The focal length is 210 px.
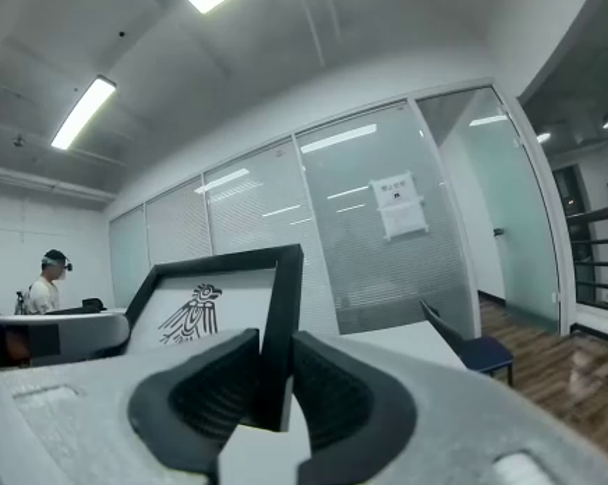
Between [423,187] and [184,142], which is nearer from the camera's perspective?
[423,187]

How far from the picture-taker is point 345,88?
1.79 m

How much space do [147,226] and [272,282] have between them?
310.4cm

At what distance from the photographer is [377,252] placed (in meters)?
1.71

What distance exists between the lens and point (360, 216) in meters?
1.75

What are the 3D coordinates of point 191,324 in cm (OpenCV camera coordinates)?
(-8.0, 6.1, 13.6)

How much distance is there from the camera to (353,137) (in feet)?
5.82

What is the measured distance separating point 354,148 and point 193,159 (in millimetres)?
1866

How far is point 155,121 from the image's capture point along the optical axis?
2.42 meters

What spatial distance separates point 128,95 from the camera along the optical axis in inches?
72.41

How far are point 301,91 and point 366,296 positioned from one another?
2077mm

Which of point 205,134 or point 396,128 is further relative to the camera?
point 205,134

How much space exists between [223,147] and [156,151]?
1.26 m

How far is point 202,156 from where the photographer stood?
2.19 metres

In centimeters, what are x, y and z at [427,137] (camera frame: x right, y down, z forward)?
(109.4, -88.2, 161.3)

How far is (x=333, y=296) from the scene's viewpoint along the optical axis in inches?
70.10

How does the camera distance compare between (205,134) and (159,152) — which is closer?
(205,134)

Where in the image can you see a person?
[48,282]
